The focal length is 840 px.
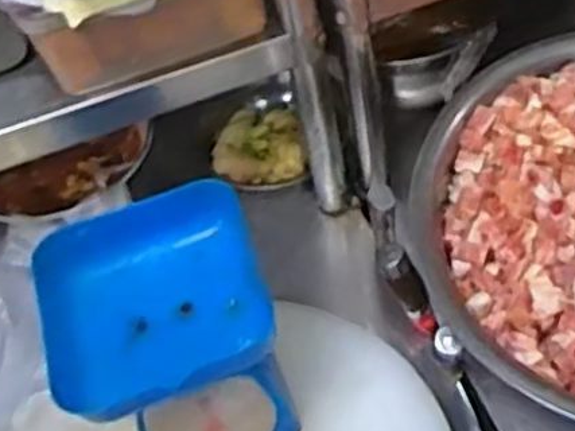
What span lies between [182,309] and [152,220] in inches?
2.99

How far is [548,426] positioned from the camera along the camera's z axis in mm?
771

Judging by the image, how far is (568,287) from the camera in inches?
28.89

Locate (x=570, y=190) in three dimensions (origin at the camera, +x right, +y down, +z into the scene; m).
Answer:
(0.270, -0.023, 0.771)

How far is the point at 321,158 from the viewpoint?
3.029 ft

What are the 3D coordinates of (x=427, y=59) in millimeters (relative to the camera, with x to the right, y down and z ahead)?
(168, -186, 986)

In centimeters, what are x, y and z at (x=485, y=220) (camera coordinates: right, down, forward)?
(18.8, 0.5, 78.3)

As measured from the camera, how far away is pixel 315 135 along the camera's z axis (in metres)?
0.895

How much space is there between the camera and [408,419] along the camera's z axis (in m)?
0.760

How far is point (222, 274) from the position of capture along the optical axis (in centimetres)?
69.6

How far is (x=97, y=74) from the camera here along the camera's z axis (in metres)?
0.756

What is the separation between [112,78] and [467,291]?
366 millimetres

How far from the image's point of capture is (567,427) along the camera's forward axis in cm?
76.9

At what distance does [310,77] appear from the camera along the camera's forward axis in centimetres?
81.2
